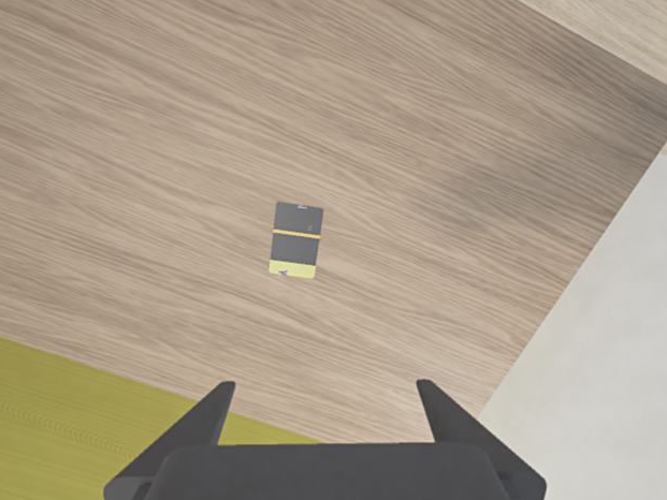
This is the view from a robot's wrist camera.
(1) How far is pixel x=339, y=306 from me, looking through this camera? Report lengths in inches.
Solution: 16.8 inches
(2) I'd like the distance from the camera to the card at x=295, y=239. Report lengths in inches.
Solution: 15.7 inches
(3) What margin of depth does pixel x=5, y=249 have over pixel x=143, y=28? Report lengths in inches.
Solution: 2.4 inches
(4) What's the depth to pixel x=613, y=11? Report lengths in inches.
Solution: 45.1 inches
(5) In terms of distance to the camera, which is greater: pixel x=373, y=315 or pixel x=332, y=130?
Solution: pixel x=373, y=315
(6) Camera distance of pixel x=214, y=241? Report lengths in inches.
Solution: 15.6 inches
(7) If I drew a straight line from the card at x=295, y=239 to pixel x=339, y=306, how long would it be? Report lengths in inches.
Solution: 4.0 inches
